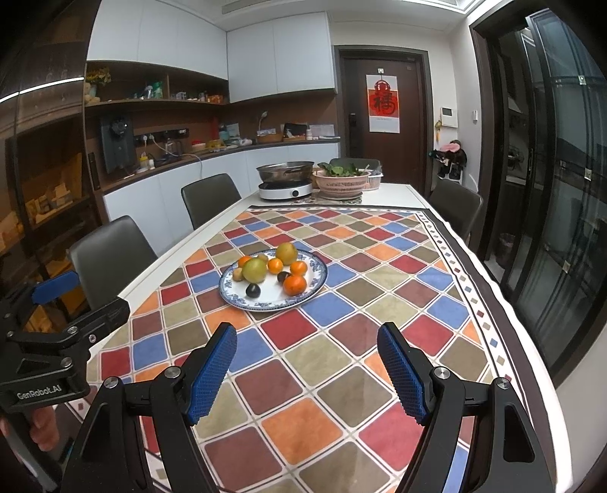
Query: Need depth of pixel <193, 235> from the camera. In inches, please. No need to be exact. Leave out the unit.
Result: 29
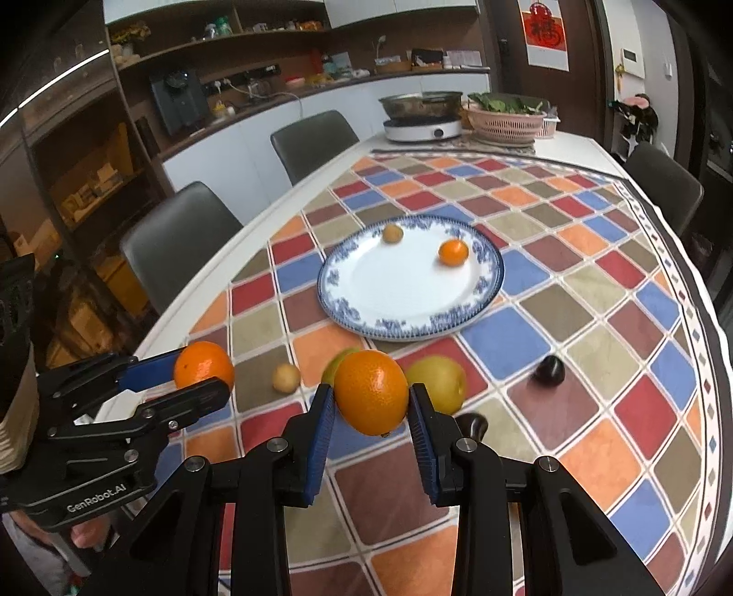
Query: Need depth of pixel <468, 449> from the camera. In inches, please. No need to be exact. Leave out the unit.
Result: 3
